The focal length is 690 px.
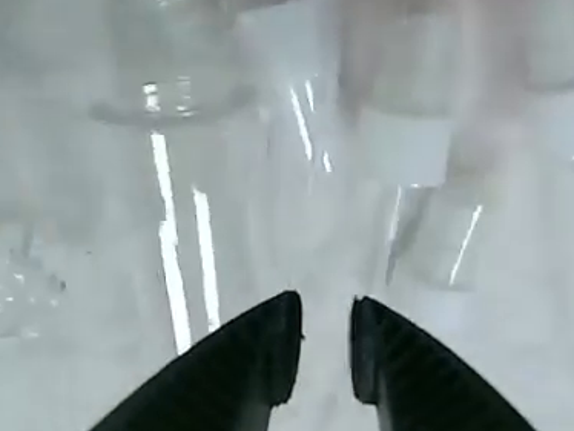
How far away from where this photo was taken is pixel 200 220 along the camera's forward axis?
0.198 metres

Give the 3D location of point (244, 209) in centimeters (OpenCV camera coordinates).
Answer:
(-1.2, -0.2, 19.7)

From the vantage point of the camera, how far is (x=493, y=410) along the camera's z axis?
10.3cm

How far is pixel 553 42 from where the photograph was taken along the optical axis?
0.181 m

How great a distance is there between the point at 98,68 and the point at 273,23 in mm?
46

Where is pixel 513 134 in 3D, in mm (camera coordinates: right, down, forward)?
(62, -23, 187)

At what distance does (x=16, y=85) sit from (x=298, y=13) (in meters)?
0.074

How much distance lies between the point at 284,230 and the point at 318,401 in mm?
59

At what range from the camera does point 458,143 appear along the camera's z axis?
187 millimetres

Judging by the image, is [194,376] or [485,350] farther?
[485,350]

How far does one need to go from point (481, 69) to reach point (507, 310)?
0.075m

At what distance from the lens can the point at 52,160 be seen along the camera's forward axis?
0.191 metres

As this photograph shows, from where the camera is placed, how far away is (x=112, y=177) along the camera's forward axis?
0.193 m

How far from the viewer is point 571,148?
7.48 inches

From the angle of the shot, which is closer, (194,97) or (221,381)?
(221,381)

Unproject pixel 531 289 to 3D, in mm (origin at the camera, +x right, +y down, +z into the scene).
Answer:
(74, 22, 205)

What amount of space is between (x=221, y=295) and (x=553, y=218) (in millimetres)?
100

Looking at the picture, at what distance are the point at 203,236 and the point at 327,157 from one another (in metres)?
0.042

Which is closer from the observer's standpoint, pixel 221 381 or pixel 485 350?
pixel 221 381

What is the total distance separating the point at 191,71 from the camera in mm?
182

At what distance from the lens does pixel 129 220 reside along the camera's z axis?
19.8 centimetres
